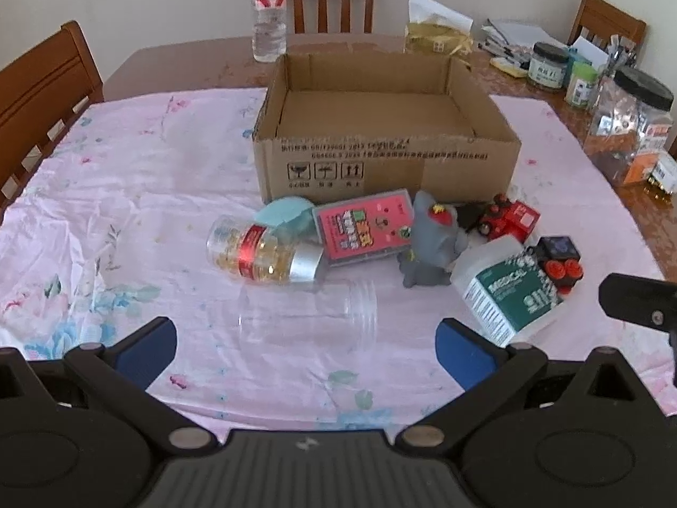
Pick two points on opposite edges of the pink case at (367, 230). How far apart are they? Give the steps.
Real size ≈ 5.3 cm
Edges: (360, 198), (373, 256)
Apparent size = √((373 − 360)² + (256 − 198)²) = 59 px
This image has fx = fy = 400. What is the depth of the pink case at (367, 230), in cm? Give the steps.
Distance = focal length × real size ÷ apparent size = 400 × 5.3 ÷ 59 = 35.9 cm
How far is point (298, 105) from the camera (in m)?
0.508
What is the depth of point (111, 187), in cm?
41.2
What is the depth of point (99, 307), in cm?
29.8
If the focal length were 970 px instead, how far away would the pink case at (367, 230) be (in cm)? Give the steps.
Distance = focal length × real size ÷ apparent size = 970 × 5.3 ÷ 59 = 87.1 cm
